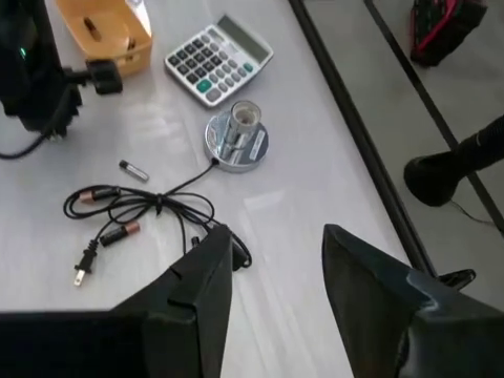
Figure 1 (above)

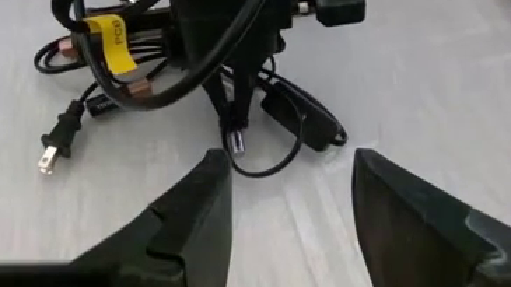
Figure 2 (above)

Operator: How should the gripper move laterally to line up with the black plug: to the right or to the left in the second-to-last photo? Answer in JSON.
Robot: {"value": "left"}
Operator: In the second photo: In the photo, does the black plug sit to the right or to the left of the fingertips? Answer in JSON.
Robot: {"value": "left"}
